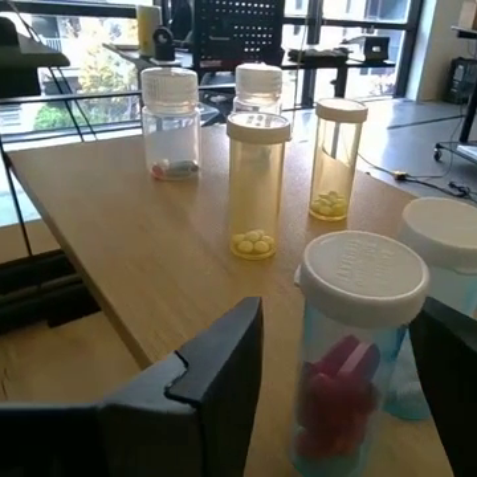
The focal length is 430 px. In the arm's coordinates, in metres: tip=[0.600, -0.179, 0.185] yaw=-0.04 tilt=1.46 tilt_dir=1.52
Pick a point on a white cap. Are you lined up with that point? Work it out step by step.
White cap: at (451, 232)
Spot straight below the gripper: (343, 310)
Error right in the image: about 0.023 m
Error up in the image: about 0.003 m
Image right, in the arm's axes = (cos(yaw), sin(yaw)) = (cos(-0.04), sin(-0.04)) = (0.999, -0.040)
Image up, in the arm's axes = (-sin(yaw), cos(yaw)) = (0.040, 0.999)
Move = error right * image right + error up * image up = 0.023 * (0.999, -0.040) + 0.003 * (0.040, 0.999) = (0.023, 0.002) m
New position = tip + move = (0.600, -0.179) + (0.023, 0.002) = (0.623, -0.177) m
Length of the move = sqrt(0.023^2 + 0.002^2) = 0.023 m
Lined up (within 0.02 m)? 0.023 >= 0.02, so no
